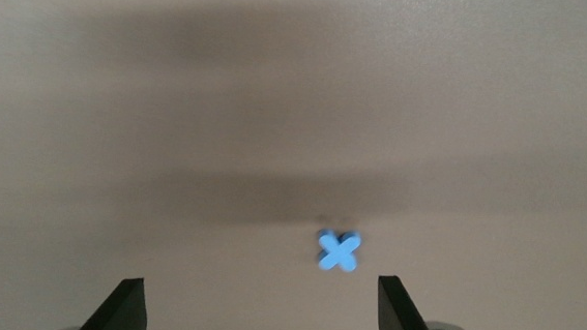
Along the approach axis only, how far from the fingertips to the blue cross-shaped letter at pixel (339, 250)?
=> About 3 in.
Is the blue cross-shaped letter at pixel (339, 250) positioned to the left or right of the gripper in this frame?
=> Right for the blue cross-shaped letter at pixel (339, 250).
